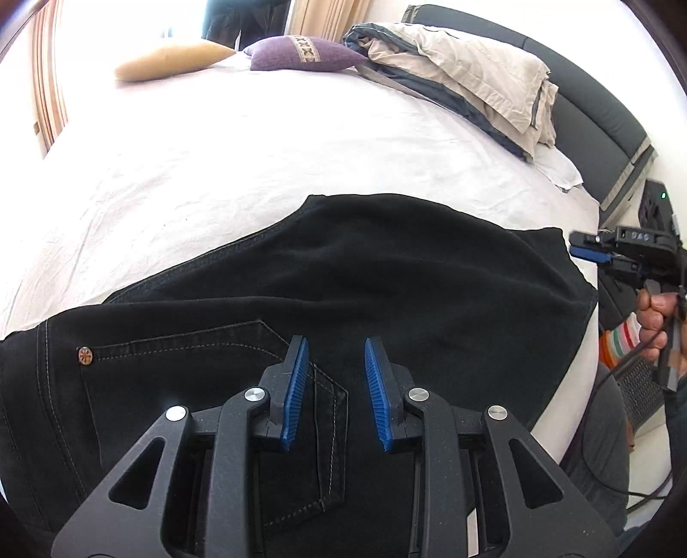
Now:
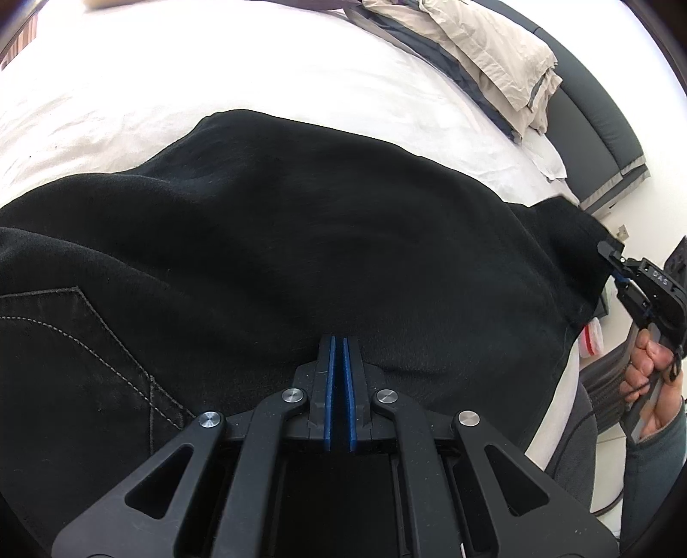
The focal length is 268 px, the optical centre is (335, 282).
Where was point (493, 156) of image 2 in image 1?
[503, 185]
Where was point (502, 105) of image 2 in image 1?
[509, 130]
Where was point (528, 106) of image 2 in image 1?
[532, 125]
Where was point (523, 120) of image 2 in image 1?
[530, 139]
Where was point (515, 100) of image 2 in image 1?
[519, 123]
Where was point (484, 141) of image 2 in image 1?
[495, 173]
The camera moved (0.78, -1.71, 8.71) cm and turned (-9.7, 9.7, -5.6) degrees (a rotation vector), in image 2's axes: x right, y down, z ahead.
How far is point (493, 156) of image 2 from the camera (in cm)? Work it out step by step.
In image 1: (503, 185)
Lens distortion: too large to triangulate
Depth by eye: about 39.6 cm
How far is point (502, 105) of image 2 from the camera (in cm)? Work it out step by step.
In image 1: (509, 130)
Lens distortion: too large to triangulate
Depth by eye: about 69.5 cm
